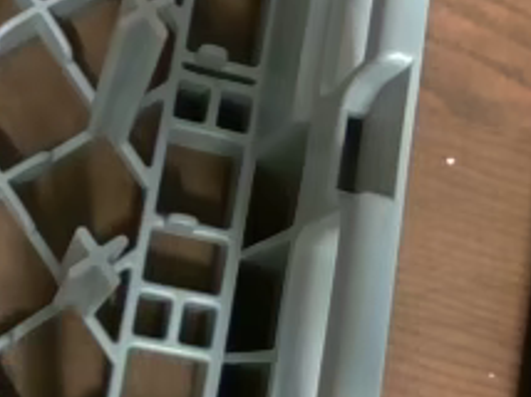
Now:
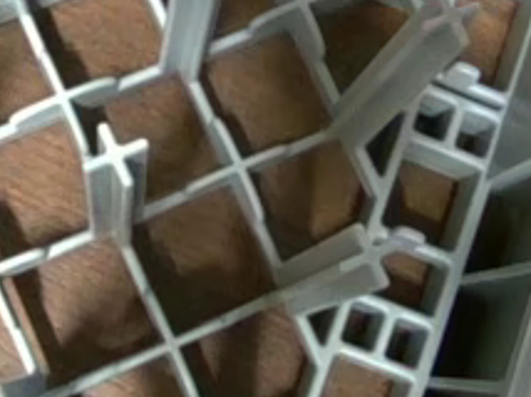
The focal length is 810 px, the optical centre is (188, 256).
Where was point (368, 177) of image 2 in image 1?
[136, 169]
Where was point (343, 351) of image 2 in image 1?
[136, 343]
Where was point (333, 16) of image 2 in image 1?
[80, 15]
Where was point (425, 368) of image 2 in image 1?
[219, 346]
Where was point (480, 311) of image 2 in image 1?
[262, 282]
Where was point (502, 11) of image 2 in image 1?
out of view
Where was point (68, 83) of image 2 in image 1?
out of view
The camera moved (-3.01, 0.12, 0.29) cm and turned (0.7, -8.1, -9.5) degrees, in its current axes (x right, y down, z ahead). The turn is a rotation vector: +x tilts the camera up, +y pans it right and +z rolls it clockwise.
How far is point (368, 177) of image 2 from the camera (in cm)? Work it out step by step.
Same point in image 1: (136, 169)
Lens distortion: small
Without the rotation = (136, 169) rotated by (-0.7, 8.1, 9.5) degrees = (264, 181)
Disparity in x = 264 - 368 = -104 px
Pixels from centre = 264 - 188 = 76 px
Depth = (focal length · move right - pixels from centre · move ahead) / disparity = (810 · (-3.01) - 76 · 0.29) / (-104) = (-2438.1 - 22.04) / (-104) = -2460.14 / (-104) = 23.7 cm
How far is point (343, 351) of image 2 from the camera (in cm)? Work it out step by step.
Same point in image 1: (136, 343)
Lens distortion: small
Without the rotation = (136, 343) rotated by (-0.7, 8.1, 9.5) degrees = (236, 353)
Disparity in x = 236 - 343 = -107 px
Pixels from centre = 236 - 188 = 48 px
Depth = (focal length · move right - pixels from centre · move ahead) / disparity = (810 · (-3.01) - 48 · 0.29) / (-107) = (-2438.1 - 13.92) / (-107) = -2452.02 / (-107) = 22.9 cm
